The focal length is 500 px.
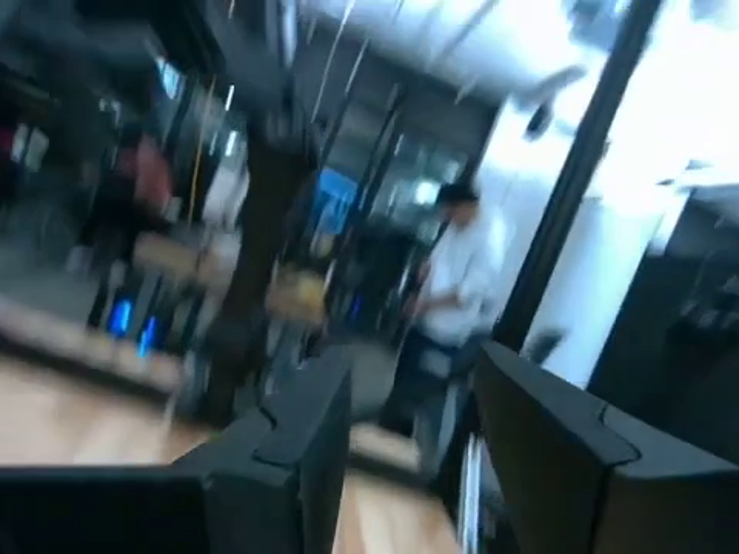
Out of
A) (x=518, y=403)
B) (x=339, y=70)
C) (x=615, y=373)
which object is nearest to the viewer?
(x=518, y=403)

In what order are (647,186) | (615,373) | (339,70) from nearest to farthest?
1. (615,373)
2. (647,186)
3. (339,70)

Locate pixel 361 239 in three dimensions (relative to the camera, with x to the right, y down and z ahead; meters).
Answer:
(-0.062, -0.272, 3.615)

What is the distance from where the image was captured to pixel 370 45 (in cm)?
434.1

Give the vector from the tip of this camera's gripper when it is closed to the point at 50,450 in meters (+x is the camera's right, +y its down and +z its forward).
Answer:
(-0.341, 0.159, 0.402)

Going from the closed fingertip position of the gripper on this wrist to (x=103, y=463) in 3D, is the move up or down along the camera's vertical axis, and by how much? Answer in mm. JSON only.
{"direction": "down", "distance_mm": 185}

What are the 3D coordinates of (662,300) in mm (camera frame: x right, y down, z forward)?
(1582, 129, 2664)

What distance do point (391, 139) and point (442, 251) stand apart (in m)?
2.26

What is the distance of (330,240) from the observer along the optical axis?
136.98 inches

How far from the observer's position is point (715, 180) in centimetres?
313.3

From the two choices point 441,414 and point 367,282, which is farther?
point 367,282

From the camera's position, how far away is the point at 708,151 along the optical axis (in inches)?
127.26

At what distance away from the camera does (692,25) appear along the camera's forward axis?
279.6 centimetres

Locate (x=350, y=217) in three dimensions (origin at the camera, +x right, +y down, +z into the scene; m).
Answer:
(-0.145, -0.445, 3.764)

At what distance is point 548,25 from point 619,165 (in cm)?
109.2

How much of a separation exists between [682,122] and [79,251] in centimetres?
453.8

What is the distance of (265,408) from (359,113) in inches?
179.21

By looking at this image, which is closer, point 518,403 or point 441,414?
point 518,403

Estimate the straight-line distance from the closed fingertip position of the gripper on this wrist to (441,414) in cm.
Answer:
224.8

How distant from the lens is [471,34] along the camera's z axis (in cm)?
381.2

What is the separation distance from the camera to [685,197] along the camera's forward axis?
345.8 centimetres

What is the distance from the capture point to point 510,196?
418.2 centimetres

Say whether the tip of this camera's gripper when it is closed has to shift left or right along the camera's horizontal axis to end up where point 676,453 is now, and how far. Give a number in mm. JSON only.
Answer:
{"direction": "right", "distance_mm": 28}

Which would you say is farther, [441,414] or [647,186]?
[647,186]

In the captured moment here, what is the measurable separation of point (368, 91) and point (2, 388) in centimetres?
419.6

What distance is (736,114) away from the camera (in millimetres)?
3081

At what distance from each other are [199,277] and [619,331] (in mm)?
2429
